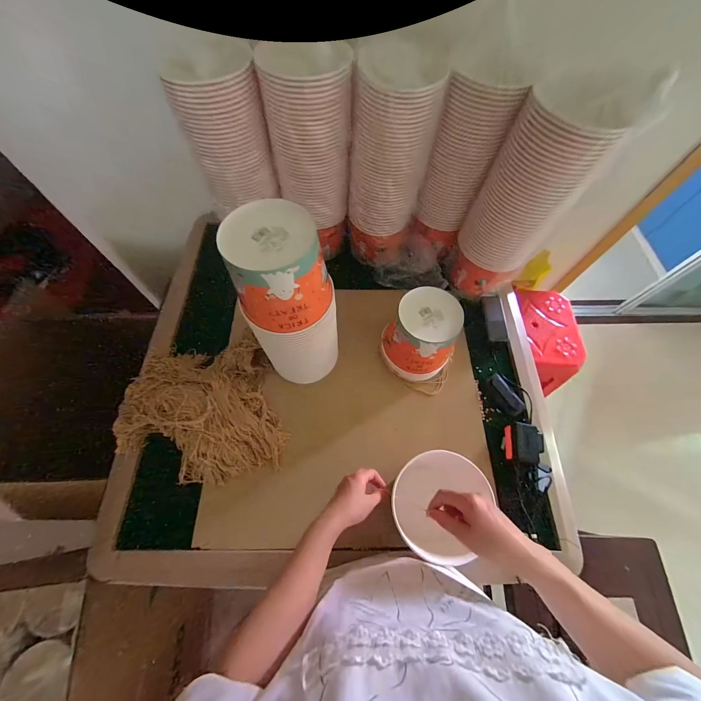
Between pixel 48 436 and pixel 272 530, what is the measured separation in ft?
2.030

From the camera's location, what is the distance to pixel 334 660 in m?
0.247

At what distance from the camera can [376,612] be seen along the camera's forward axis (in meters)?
0.321

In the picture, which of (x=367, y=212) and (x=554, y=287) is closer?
(x=367, y=212)

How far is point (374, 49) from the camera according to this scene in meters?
0.521

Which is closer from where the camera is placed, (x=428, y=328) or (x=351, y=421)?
(x=428, y=328)

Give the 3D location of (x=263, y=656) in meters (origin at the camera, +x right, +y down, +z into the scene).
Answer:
(-0.100, 0.350, 0.339)

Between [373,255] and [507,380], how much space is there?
0.464 m

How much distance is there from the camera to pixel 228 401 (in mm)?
624

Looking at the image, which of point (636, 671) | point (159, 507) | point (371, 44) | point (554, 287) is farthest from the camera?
point (554, 287)

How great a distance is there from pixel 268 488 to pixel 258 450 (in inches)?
3.15

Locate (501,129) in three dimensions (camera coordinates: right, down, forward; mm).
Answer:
(274, -401, 537)

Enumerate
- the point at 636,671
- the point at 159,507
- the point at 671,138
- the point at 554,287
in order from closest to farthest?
the point at 636,671 → the point at 159,507 → the point at 671,138 → the point at 554,287

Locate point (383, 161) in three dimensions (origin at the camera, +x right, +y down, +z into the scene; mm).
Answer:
(65, -375, 588)

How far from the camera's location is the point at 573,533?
0.581m

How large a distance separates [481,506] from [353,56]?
0.750 metres

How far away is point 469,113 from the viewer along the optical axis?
536mm

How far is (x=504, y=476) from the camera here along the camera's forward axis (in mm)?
604

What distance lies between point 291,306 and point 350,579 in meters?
0.396

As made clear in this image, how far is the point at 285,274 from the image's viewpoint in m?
0.377

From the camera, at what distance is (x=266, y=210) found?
411mm

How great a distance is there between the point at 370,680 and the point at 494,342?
662 millimetres
